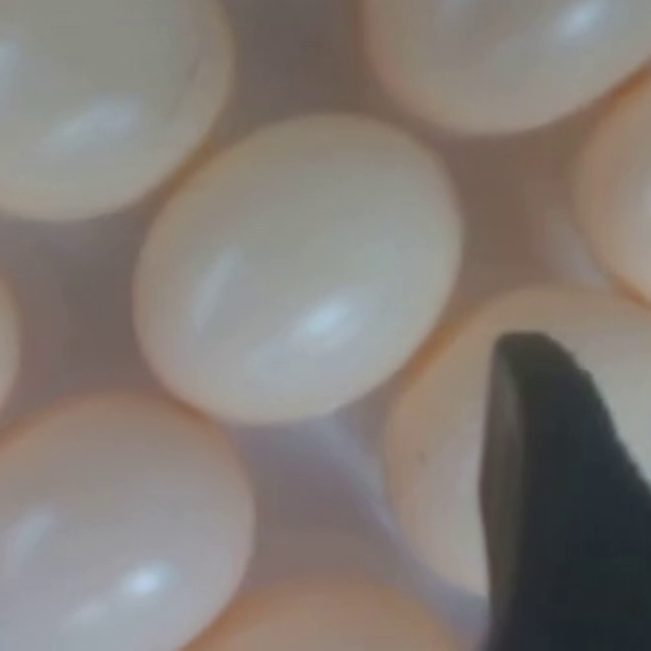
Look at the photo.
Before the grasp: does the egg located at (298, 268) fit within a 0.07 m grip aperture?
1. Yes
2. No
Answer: 1
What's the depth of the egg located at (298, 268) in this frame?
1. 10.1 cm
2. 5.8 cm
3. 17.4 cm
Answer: 3
